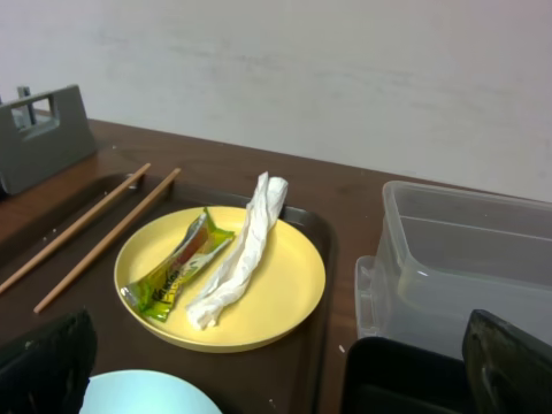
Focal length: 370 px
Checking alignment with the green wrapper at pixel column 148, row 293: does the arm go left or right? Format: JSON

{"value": "left"}

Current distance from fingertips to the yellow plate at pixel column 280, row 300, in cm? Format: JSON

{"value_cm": 23.6}

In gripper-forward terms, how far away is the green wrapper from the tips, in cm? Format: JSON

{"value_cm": 16.9}

